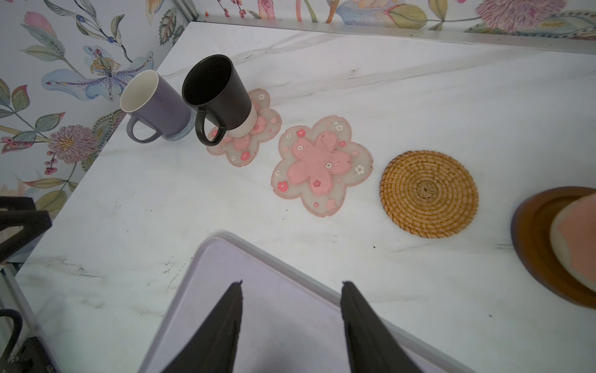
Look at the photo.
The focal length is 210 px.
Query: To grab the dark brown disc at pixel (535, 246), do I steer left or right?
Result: Right.
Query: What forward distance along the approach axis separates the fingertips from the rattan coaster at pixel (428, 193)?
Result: 16.4 cm.
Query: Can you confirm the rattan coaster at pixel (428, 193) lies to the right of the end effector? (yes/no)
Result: Yes.
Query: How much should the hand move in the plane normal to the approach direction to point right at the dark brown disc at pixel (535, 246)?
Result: Right 24.6 cm, then down 6.3 cm.
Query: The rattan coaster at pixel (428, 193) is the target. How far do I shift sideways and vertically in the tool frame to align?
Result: Right 17.1 cm, then down 4.4 cm.
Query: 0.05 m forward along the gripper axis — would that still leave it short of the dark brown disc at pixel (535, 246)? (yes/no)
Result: Yes.
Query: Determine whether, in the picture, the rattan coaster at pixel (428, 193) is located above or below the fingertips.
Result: Above.
